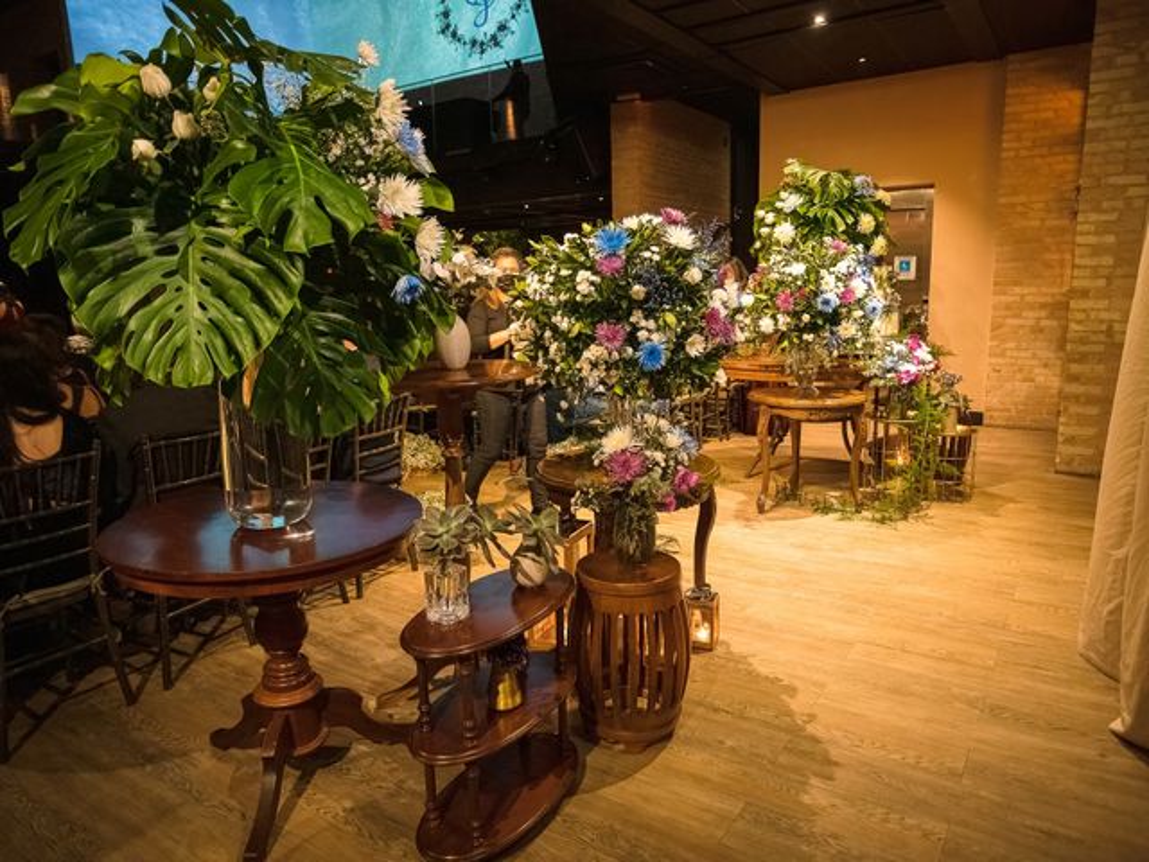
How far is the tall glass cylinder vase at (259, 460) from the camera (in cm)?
202.7
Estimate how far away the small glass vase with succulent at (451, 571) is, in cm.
192.8
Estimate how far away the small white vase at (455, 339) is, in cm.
390.0
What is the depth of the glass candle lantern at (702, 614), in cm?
305.7
